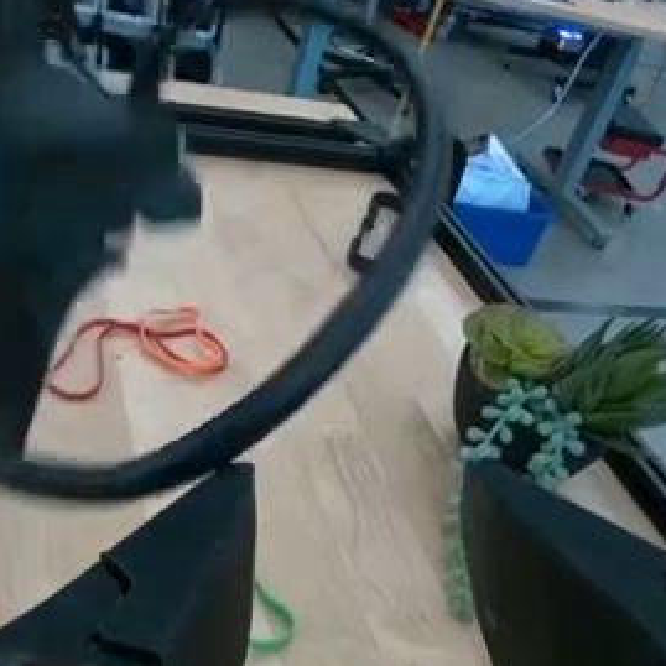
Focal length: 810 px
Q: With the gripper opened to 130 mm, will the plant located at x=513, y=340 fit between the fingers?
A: yes
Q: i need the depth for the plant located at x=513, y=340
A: 450 mm
